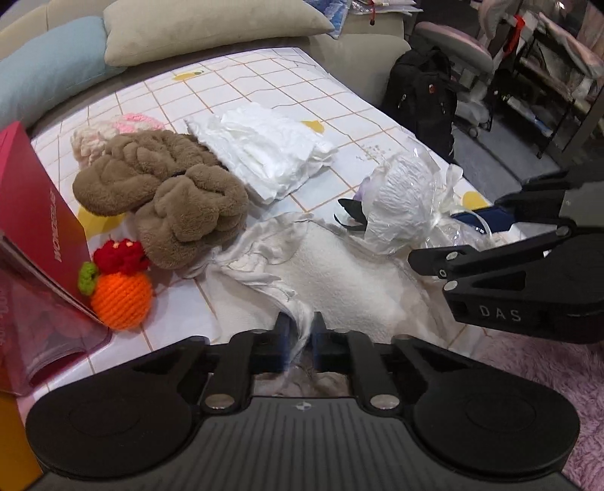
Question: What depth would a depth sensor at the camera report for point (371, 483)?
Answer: Around 37 mm.

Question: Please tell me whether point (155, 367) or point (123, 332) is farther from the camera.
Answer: The more distant is point (123, 332).

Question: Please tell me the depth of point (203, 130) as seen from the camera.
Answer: Close to 210 mm.

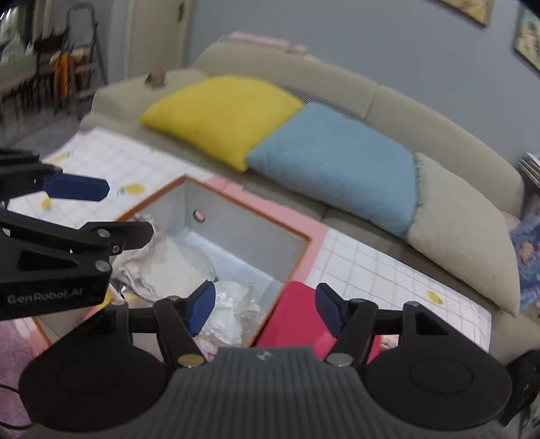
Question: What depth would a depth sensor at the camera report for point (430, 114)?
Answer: Around 917 mm.

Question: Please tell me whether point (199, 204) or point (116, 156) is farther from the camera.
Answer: The more distant is point (116, 156).

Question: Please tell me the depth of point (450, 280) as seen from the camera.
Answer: Close to 487 mm.

